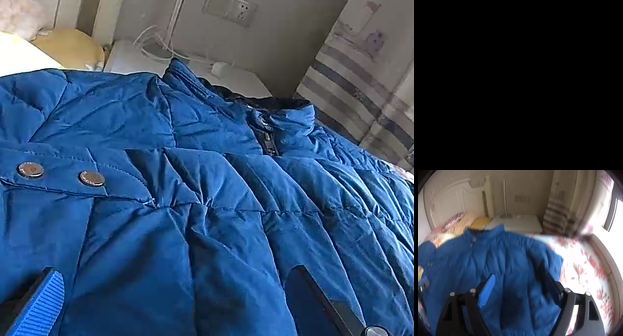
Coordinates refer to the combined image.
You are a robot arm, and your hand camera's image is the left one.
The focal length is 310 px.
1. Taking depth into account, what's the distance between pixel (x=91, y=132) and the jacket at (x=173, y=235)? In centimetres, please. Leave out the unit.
11.1
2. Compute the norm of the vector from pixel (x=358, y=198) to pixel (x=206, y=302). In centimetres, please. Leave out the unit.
17.0
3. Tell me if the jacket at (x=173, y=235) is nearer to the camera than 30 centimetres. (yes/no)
yes
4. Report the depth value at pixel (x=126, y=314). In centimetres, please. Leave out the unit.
11.3
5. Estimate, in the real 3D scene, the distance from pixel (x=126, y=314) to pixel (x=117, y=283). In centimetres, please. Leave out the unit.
1.5
